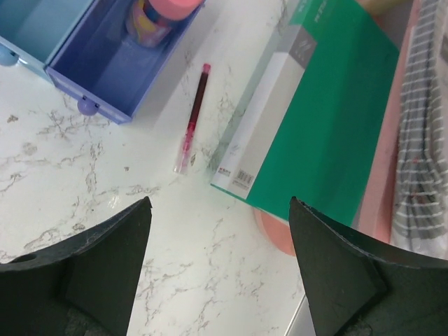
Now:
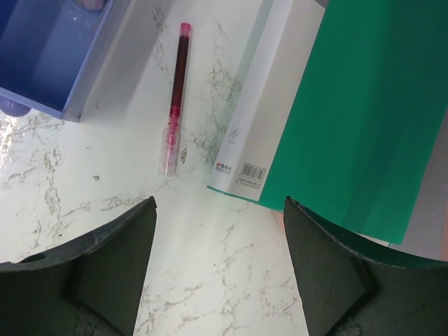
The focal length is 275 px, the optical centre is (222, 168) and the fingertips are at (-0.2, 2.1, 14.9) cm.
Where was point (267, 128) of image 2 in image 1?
[258, 147]
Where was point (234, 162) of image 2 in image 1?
[233, 168]
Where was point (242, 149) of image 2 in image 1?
[240, 159]
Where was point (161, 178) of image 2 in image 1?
[174, 175]
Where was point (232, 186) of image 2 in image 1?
[230, 186]
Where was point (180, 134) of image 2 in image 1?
[192, 144]
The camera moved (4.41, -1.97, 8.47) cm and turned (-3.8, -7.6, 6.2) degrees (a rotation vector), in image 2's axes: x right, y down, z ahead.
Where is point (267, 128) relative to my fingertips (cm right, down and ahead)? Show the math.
Same point in image 1: (258, 147)
Lens distortion: small
With the camera's turn undone = (258, 147) rotated by (3.8, 7.6, -6.2) degrees = (293, 122)
Disparity in x = 293 - 267 = 26 px
Pixels from centre = 293 - 222 = 71 px
Depth = (focal length * move right - pixels from centre * move ahead) / disparity = (275 * 4.41 - 71 * 8.47) / 26 = (1212.75 - 601.37) / 26 = 611.38 / 26 = 23.5 cm
Right of the camera = (x - centre x) * depth / focal length = (267 - 222) * 23.5 / 275 = 3.8 cm
Down from the camera = (y - centre y) * depth / focal length = (128 - 168) * 23.5 / 275 = -3.4 cm
Offset = (right, down, depth) - fingertips = (3.8, -3.4, 23.5) - (-0.2, 2.1, 14.9) = (4.0, -5.5, 8.6) cm
Between the fingers? no
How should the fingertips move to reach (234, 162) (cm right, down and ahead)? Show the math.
Same point in image 1: (233, 168)
Lens distortion: small
With the camera's turn undone = (233, 168) rotated by (3.8, 7.6, -6.2) degrees = (269, 146)
Disparity in x = 269 - 234 = 35 px
Pixels from centre = 269 - 222 = 47 px
Depth = (focal length * move right - pixels from centre * move ahead) / disparity = (275 * 4.41 - 47 * 8.47) / 35 = (1212.75 - 398.09) / 35 = 814.66 / 35 = 23.3 cm
Right of the camera = (x - centre x) * depth / focal length = (234 - 222) * 23.3 / 275 = 1.0 cm
Down from the camera = (y - centre y) * depth / focal length = (162 - 168) * 23.3 / 275 = -0.5 cm
Offset = (right, down, depth) - fingertips = (1.0, -0.5, 23.3) - (-0.2, 2.1, 14.9) = (1.2, -2.6, 8.4) cm
Between the fingers? no
